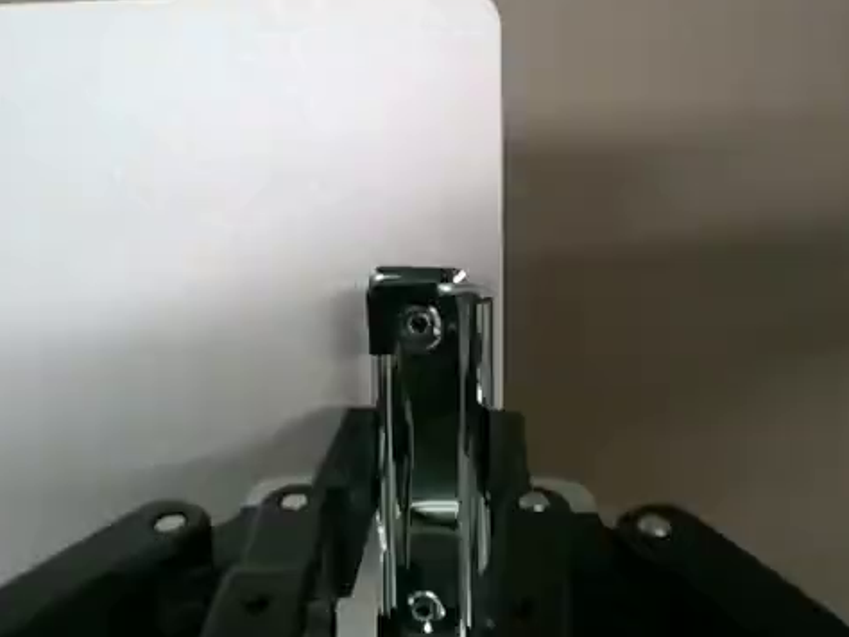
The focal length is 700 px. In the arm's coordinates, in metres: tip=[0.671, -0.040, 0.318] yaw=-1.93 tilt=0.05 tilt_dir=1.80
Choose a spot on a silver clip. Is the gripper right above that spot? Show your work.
Silver clip: pixel (432, 471)
Going straight down, the gripper lands at: (435, 446)
Error right in the image ≈ 0.001 m
Error up in the image ≈ 0.001 m
Image right, in the arm's axes = (cos(yaw), sin(yaw)) = (cos(-1.93), sin(-1.93)) = (-0.352, -0.936)
Image up, in the arm's axes = (-sin(yaw), cos(yaw)) = (0.936, -0.352)
Move = error right × image right + error up × image up = 0.001 × (-0.352, -0.936) + 0.001 × (0.936, -0.352) = (0.001, -0.001) m
New position = tip + move = (0.671, -0.040) + (0.001, -0.001) = (0.672, -0.041) m
Distance to move = √(0.001² + (-0.001)²) = 0.001 m
Lined up (within 0.02 m)? 0.001 < 0.02, so yes
